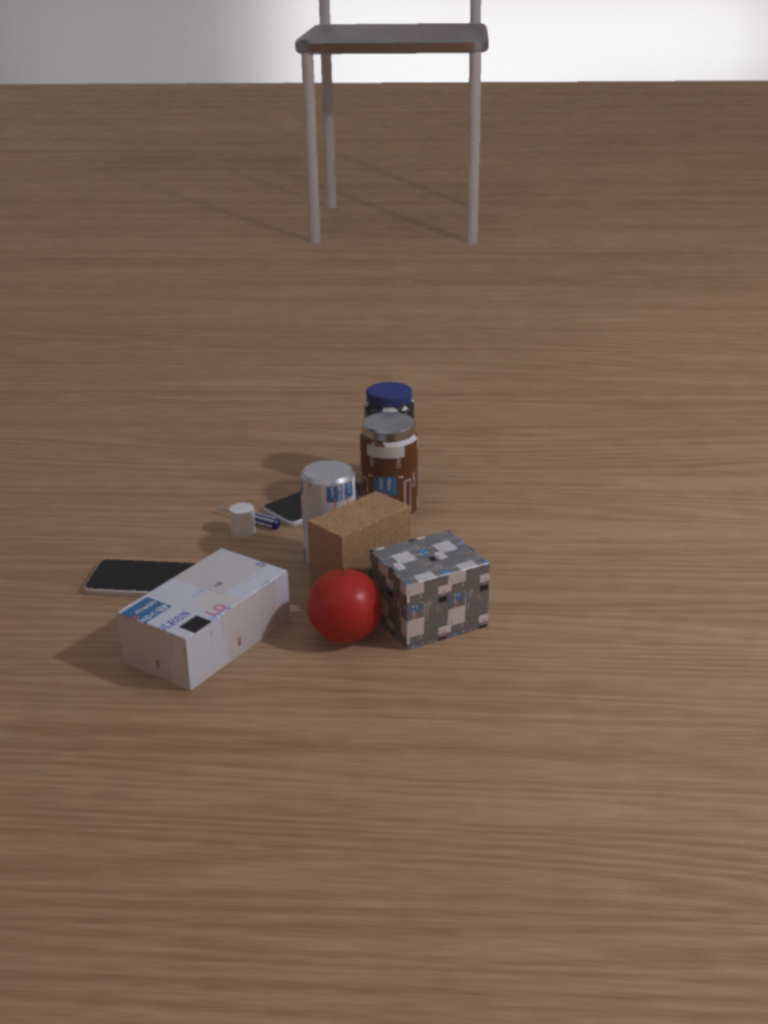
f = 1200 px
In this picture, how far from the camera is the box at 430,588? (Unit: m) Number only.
1.30

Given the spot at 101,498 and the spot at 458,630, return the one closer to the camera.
spot at 458,630

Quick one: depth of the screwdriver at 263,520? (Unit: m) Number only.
1.58

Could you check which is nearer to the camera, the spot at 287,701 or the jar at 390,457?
spot at 287,701

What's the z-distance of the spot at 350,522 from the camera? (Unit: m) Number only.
1.38

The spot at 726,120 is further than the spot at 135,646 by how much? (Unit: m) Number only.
3.17

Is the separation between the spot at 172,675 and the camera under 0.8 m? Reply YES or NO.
NO

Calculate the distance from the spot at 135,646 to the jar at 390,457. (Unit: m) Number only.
0.44

